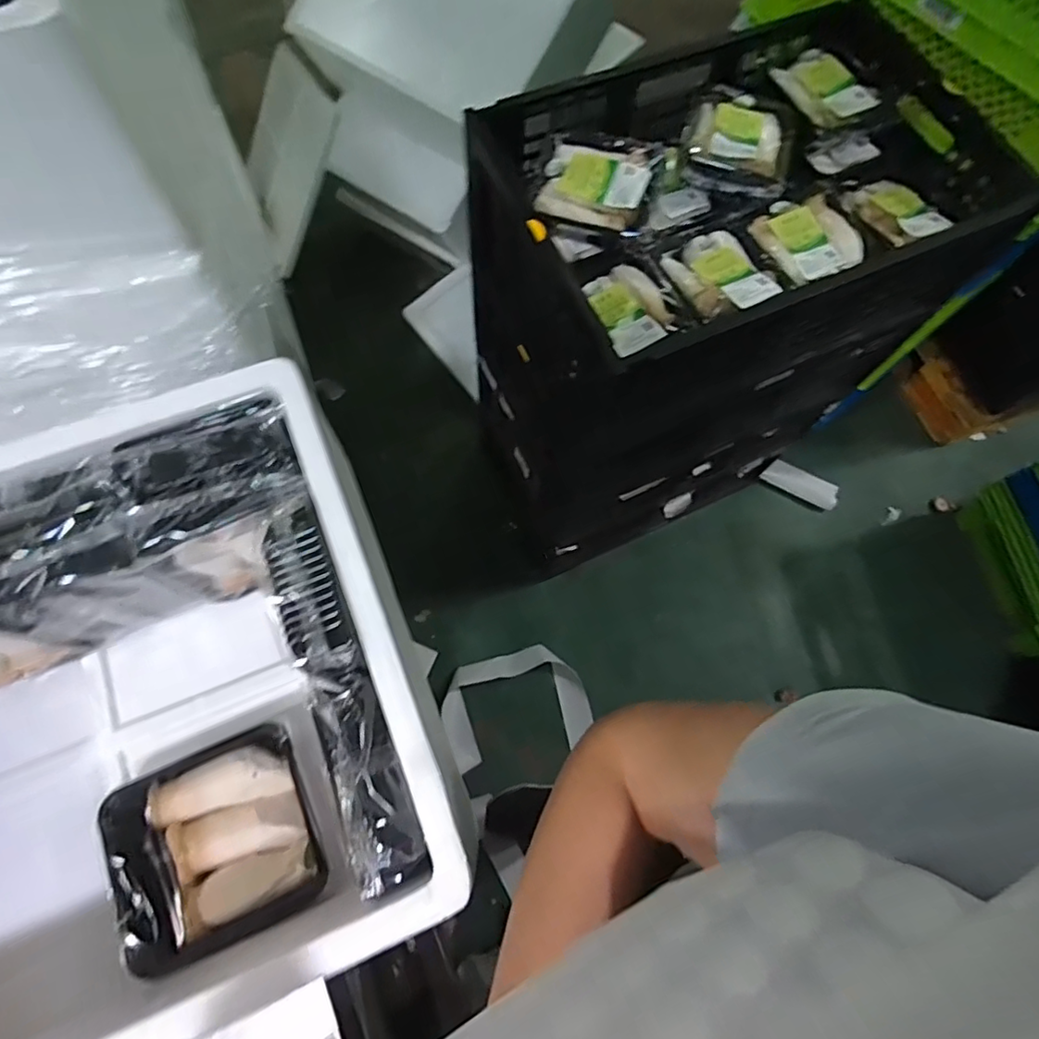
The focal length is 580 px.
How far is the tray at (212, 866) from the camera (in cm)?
46.5
